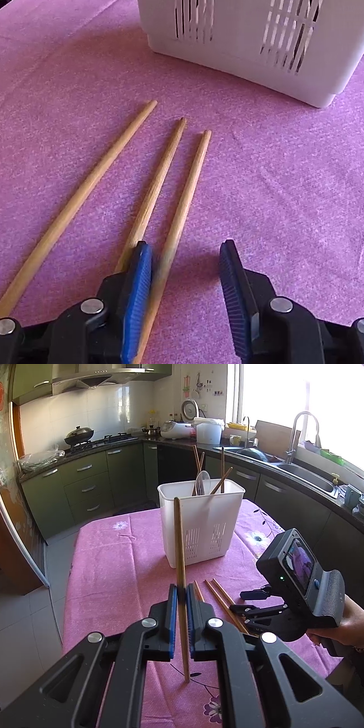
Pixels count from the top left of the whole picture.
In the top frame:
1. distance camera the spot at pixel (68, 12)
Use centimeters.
Approximately 22.6 cm
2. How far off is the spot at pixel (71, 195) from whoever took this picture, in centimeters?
Approximately 14.2 cm
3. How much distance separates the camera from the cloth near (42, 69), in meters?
Approximately 0.188 m
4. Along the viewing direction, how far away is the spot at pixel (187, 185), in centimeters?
Approximately 14.1 cm
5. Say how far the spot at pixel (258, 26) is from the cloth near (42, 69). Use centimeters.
Approximately 15.4 cm
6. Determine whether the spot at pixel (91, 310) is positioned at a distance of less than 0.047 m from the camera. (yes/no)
No
